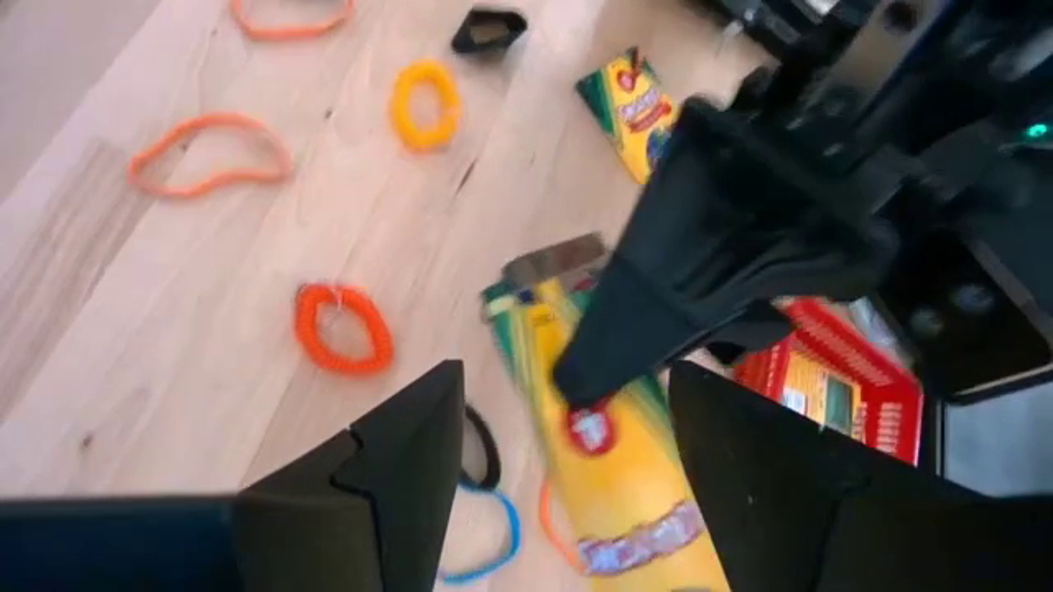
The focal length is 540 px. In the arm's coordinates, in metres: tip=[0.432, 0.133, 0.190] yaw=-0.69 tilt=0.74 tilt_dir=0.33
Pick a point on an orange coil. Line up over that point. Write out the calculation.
Orange coil: at (316, 295)
Going straight down, the gripper lands at: (380, 413)
Error right in the picture ≈ -0.038 m
Error up in the picture ≈ 0.060 m
Picture right, in the arm's axes = (cos(yaw), sin(yaw)) = (cos(-0.69), sin(-0.69)) = (0.771, -0.637)
Picture up, in the arm's axes = (-sin(yaw), cos(yaw)) = (0.637, 0.771)
Move = error right × picture right + error up × picture up = -0.038 × (0.771, -0.637) + 0.060 × (0.637, 0.771) = (0.009, 0.070) m
Goal = tip + move = (0.432, 0.133) + (0.009, 0.070) = (0.441, 0.203) m
Length of the move = √(0.009² + 0.070²) = 0.071 m
Already lined up (within 0.02 m)? 0.071 ≥ 0.02, so no
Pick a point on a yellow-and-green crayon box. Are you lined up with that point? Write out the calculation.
Yellow-and-green crayon box: at (619, 479)
Going straight down, the gripper lands at: (380, 413)
Error right in the picture ≈ 0.024 m
Error up in the picture ≈ -0.020 m
Picture right, in the arm's axes = (cos(yaw), sin(yaw)) = (cos(-0.69), sin(-0.69)) = (0.771, -0.637)
Picture up, in the arm's axes = (-sin(yaw), cos(yaw)) = (0.637, 0.771)
Move = error right × picture right + error up × picture up = 0.024 × (0.771, -0.637) + (-0.020) × (0.637, 0.771) = (0.006, -0.031) m
Goal = tip + move = (0.432, 0.133) + (0.006, -0.031) = (0.438, 0.102) m
Length of the move = √(0.006² + (-0.031)²) = 0.032 m
Lined up (within 0.02 m)? 0.032 ≥ 0.02, so no
